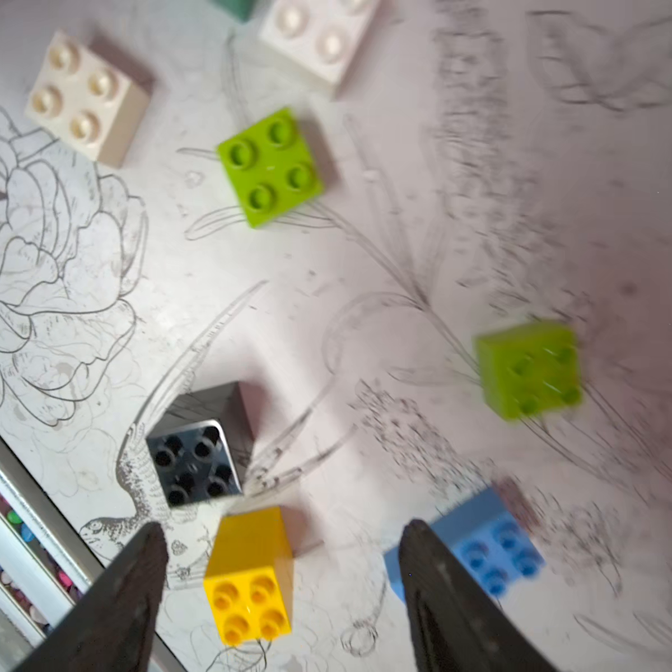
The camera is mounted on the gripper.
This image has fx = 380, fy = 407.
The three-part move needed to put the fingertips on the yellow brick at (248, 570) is 0.01 m left, 0.07 m down and 0.04 m forward.
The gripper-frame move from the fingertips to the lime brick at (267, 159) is 0.01 m left, 0.08 m up and 0.09 m forward.
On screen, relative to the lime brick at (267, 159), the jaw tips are lower.
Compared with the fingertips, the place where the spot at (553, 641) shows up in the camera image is lower.
